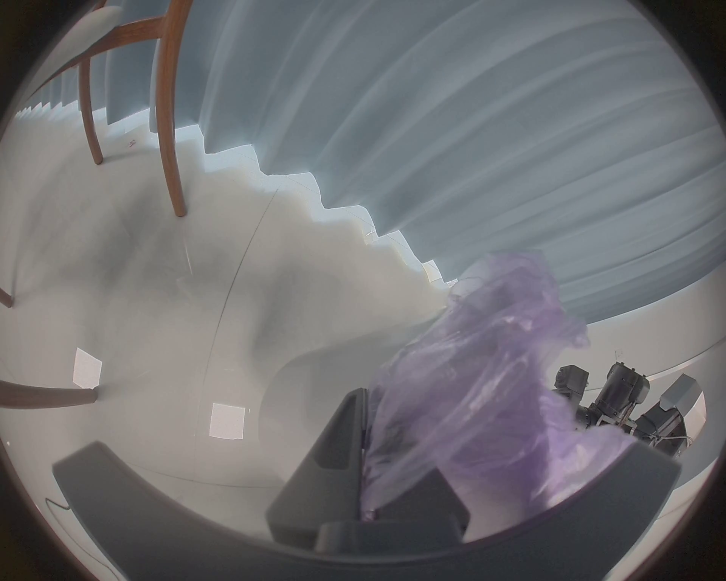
(1) From where this photo was taken, how far away is the surface at (x=355, y=173) in cm? No need to be exact. Answer in a sentence.
Solution: Relative to the camera, the surface at (x=355, y=173) sits at a depth of 43cm.
(2) Estimate the camera's range to the surface at (x=411, y=136). (in cm) No need to be exact. Answer in a sentence.
Solution: Looking through the camera, the surface at (x=411, y=136) is about 36cm away.
(3) Would you say the surface at (x=498, y=152) or the surface at (x=455, y=251) is farther from the camera? Answer in a sentence.
Solution: Between the surface at (x=498, y=152) and the surface at (x=455, y=251), the one lying at greater depth is the surface at (x=455, y=251).
(4) Which of these is closer to the viewer: the surface at (x=225, y=269) or the surface at (x=333, y=290)? Answer in a sentence.
Solution: Comparing how far the surface at (x=225, y=269) and the surface at (x=333, y=290) are from the camera, the nearer is the surface at (x=225, y=269).
